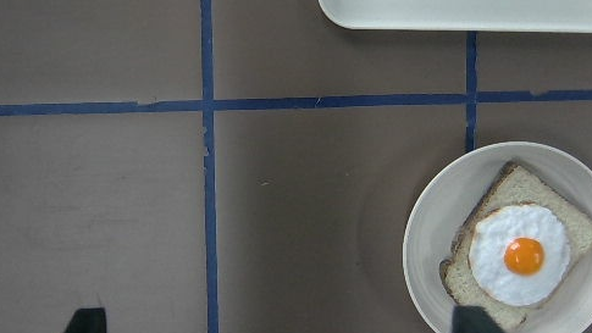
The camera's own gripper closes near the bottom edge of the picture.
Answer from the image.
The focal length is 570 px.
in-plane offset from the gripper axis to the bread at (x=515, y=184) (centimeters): right 23.8, down 3.9
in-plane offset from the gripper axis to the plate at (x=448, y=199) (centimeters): right 18.4, down 5.6
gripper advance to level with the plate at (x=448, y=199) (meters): 0.355
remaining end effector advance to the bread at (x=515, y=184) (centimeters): 34.2
